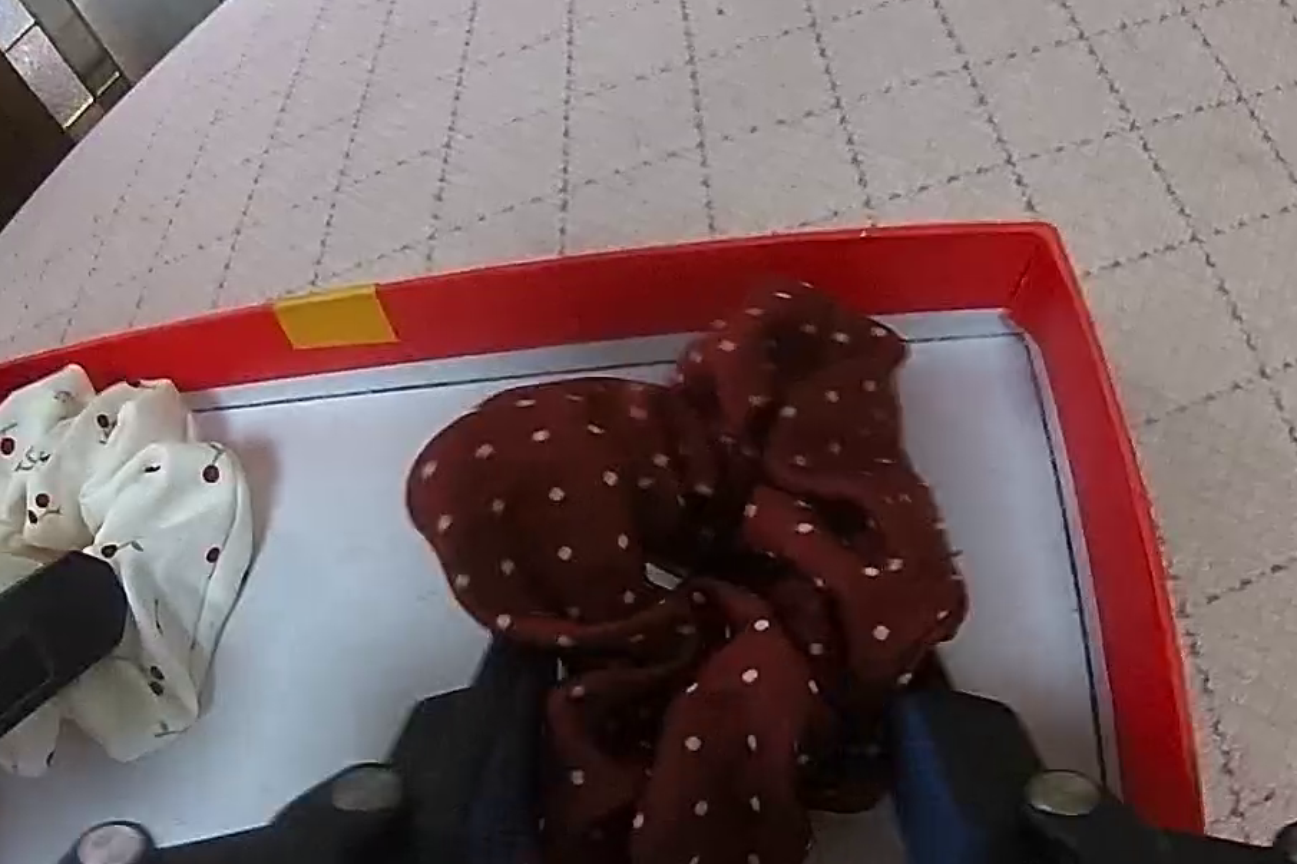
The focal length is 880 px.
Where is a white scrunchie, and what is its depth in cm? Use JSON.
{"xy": [121, 509], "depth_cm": 13.7}
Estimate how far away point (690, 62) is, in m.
0.227
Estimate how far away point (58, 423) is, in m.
0.148
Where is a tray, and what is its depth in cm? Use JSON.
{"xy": [652, 272], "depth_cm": 15.1}
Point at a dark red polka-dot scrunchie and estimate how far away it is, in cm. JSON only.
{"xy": [723, 579], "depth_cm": 11.0}
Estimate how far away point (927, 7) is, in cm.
22.0
